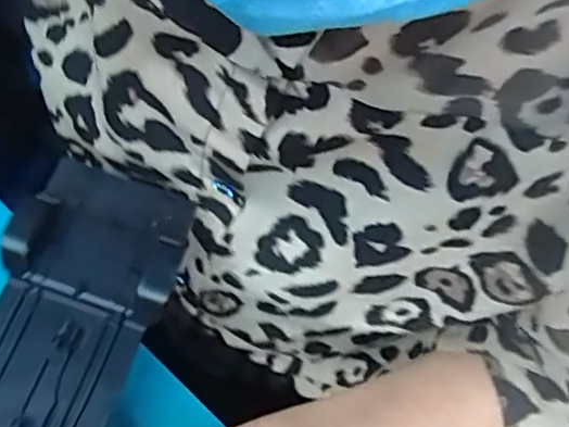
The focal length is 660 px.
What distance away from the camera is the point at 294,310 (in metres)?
0.338

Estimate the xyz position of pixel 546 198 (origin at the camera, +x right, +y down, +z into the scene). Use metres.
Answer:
(0.096, -0.004, 0.271)

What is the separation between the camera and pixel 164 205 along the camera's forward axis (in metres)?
0.312

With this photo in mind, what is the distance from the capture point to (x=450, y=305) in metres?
0.313

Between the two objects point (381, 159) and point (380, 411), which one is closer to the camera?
point (381, 159)

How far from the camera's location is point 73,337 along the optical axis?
10.86 inches

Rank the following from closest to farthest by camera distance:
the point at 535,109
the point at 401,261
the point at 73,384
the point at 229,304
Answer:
1. the point at 535,109
2. the point at 73,384
3. the point at 401,261
4. the point at 229,304

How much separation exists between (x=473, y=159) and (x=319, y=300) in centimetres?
10.5

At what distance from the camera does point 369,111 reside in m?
0.250

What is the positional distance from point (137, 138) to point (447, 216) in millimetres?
141

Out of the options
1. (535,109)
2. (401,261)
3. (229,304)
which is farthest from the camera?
(229,304)

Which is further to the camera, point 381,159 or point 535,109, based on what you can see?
point 381,159

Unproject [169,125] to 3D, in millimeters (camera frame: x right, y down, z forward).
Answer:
(-53, -39, 298)

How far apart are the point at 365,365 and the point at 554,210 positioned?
0.704ft

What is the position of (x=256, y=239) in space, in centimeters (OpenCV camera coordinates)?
(-1.5, 1.3, 32.6)

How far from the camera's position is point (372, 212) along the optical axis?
282mm

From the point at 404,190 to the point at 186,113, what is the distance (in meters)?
0.098

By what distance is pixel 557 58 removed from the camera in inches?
9.14

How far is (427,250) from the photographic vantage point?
0.947ft

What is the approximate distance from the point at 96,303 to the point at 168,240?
0.145ft

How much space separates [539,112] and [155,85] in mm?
147

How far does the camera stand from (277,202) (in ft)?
1.022

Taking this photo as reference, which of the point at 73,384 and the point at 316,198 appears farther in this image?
the point at 316,198
